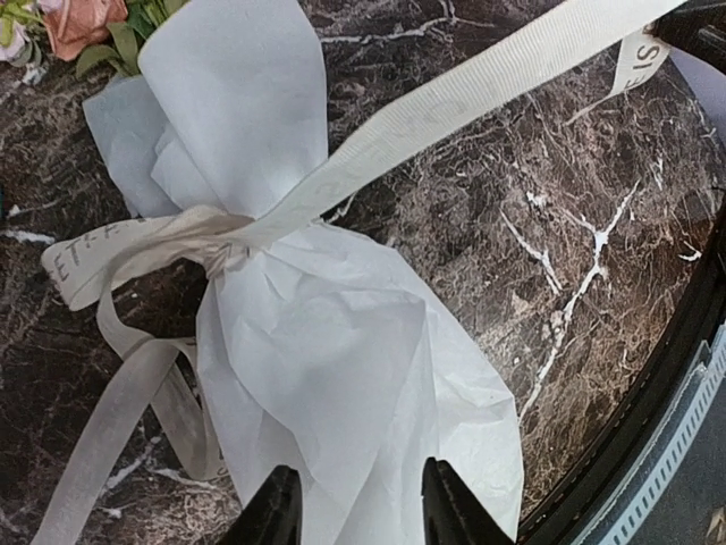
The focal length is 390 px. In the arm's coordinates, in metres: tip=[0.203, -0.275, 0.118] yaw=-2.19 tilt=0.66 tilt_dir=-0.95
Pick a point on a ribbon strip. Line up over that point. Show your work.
Ribbon strip: at (89, 266)
Where the gripper would land: (332, 444)
Gap right in the image ~ -0.093 m
Gap up in the image ~ 0.063 m
Image right, in the arm's axes = (cos(yaw), sin(yaw)) = (cos(-2.19), sin(-2.19)) = (-0.580, -0.814)
Image up, in the arm's axes = (-sin(yaw), cos(yaw)) = (0.814, -0.580)
Move = gap right * image right + gap up * image up = -0.093 * (-0.580, -0.814) + 0.063 * (0.814, -0.580) = (0.105, 0.039) m
Goal = tip + move = (0.203, -0.275) + (0.105, 0.039) = (0.308, -0.236) m
Distance to move = sqrt(0.105**2 + 0.039**2) = 0.112 m
Lined up to begin with (within 0.02 m)? 0.112 >= 0.02, so no
